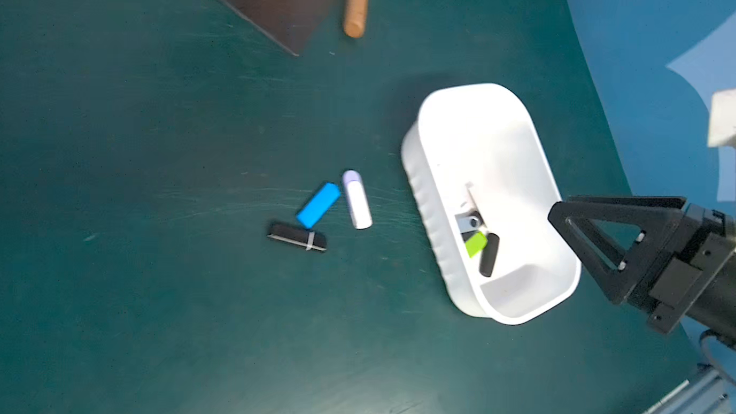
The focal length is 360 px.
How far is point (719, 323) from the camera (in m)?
0.219
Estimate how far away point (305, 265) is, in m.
0.350
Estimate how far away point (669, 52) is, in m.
0.575
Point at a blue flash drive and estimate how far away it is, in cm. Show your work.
Location: (328, 194)
Endpoints: (302, 224), (336, 185)
Span in the image = sqrt((336 - 302)^2 + (224 - 185)^2) = 52 px
Physical span ≈ 5.1 cm
Depth = focal length * physical span / span in the image = 360 * 5.1 / 52 = 35.3 cm
